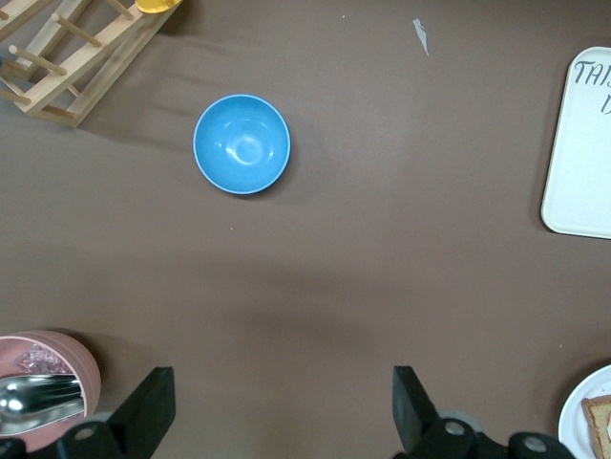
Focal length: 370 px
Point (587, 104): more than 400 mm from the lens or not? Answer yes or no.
yes
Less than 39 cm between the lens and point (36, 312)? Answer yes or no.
no
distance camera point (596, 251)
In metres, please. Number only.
0.559
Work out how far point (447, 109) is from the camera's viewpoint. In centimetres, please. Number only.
54.3
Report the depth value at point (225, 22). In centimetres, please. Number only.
53.9
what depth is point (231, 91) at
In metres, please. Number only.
0.550
